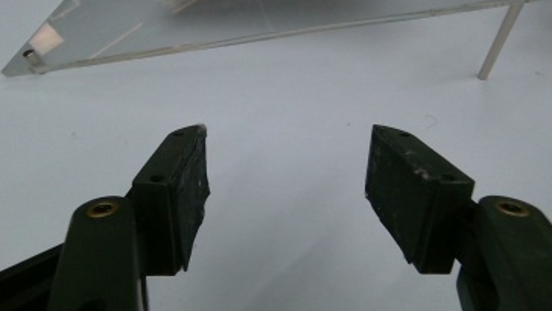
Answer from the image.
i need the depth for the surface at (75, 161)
18 centimetres.
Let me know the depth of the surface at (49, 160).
18 centimetres.
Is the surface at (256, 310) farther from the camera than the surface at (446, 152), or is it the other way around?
The surface at (446, 152).
